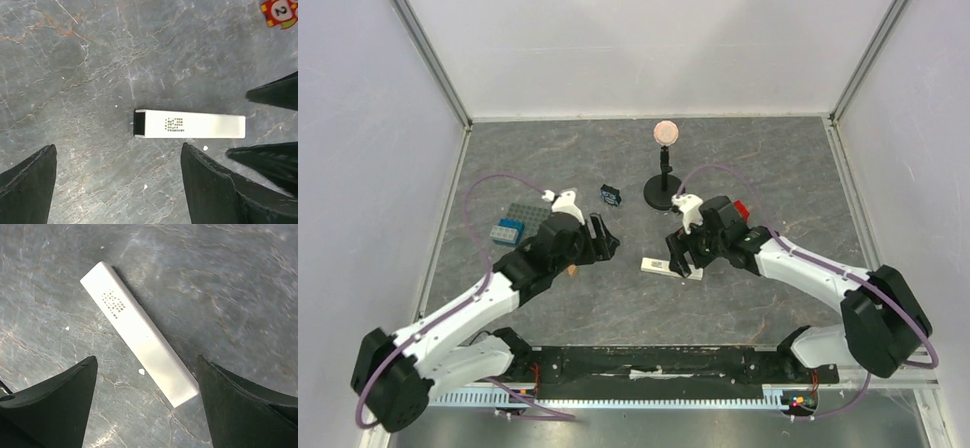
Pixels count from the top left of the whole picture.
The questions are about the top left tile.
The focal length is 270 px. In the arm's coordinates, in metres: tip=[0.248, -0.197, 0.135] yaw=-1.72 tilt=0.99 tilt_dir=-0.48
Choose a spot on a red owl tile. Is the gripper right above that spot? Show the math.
Red owl tile: pixel (288, 8)
Spot straight below the gripper: (60, 142)
Error right in the picture ≈ 0.303 m
Error up in the picture ≈ 0.178 m
Picture right, in the arm's axes = (cos(yaw), sin(yaw)) = (cos(-1.72), sin(-1.72)) = (-0.149, -0.989)
Picture up, in the arm's axes = (-sin(yaw), cos(yaw)) = (0.989, -0.149)
Move = error right × picture right + error up × picture up = 0.303 × (-0.149, -0.989) + 0.178 × (0.989, -0.149) = (0.131, -0.326) m
Goal = tip + move = (0.248, -0.197) + (0.131, -0.326) = (0.379, -0.523) m
Length of the move = √(0.131² + (-0.326)²) = 0.351 m
Lined up (within 0.02 m)? 0.351 ≥ 0.02, so no
